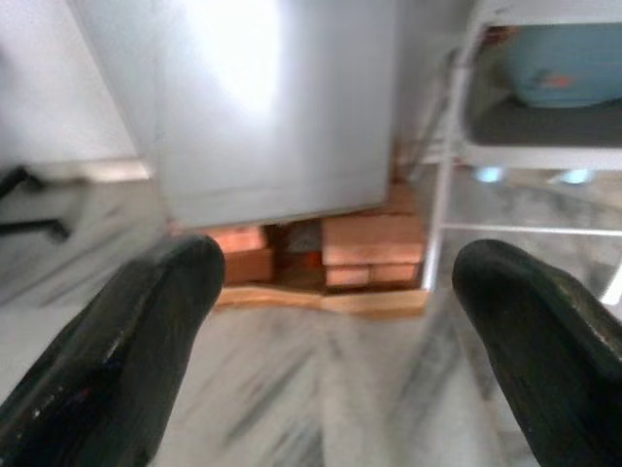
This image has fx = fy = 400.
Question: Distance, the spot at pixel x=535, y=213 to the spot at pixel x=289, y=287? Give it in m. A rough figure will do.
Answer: Around 0.69 m.

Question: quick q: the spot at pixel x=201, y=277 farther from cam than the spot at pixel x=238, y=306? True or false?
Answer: False.

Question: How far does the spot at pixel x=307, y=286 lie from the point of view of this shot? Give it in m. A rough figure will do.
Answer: Around 0.95 m.

